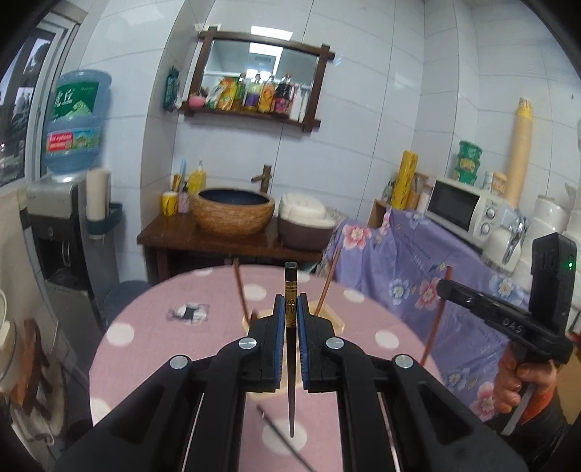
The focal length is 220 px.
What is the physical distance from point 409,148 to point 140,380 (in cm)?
172.6

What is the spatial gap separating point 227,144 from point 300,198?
0.536m

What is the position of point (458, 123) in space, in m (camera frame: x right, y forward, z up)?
(0.951, 0.861, 0.683)

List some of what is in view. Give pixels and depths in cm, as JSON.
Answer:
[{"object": "wooden sideboard", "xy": [218, 240], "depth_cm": 85.8}, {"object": "black chopstick", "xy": [291, 291], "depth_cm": 11.3}, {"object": "loose dark chopstick", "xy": [276, 432], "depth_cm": 25.8}]

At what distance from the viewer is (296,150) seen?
1.176 m

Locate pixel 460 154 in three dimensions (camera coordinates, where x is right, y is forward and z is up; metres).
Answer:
(0.889, 0.846, 0.469)

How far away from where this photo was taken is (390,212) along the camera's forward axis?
3.963 feet

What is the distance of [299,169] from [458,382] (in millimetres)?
1311

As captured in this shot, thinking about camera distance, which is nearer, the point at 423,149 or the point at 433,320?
the point at 433,320

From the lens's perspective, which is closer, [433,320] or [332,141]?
[433,320]

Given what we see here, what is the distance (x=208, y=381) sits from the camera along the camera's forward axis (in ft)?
0.189

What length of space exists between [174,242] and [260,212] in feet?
1.198

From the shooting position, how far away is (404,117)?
1174 mm

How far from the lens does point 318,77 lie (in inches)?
38.47

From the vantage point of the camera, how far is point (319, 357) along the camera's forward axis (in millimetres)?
76

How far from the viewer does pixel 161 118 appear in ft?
2.464

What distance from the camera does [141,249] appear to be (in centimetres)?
82.8

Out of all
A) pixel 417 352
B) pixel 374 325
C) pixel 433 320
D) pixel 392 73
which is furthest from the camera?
pixel 392 73
